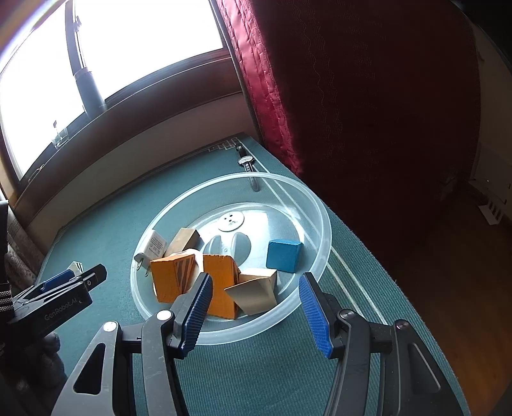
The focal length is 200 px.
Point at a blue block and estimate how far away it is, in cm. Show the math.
Pixel: (283, 256)
Edge pixels: (267, 251), (299, 258)
Size in the image = sqrt((299 - 267)**2 + (258 - 251)**2) = 33 px
Physical size ~ 3.2 cm
Distance from the camera = focal length * physical size / size in the image = 200 * 3.2 / 33 = 19.4 cm
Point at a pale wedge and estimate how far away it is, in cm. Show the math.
Pixel: (256, 289)
Edge pixels: (224, 291), (275, 292)
Size in the image = sqrt((275 - 224)**2 + (292 - 291)**2) = 51 px
Physical size ~ 4.2 cm
Distance from the camera = focal length * physical size / size in the image = 200 * 4.2 / 51 = 16.5 cm
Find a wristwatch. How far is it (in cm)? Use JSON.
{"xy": [245, 159], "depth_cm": 37.5}
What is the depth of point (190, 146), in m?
0.509
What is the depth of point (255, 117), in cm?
42.0
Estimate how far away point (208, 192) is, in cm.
28.5
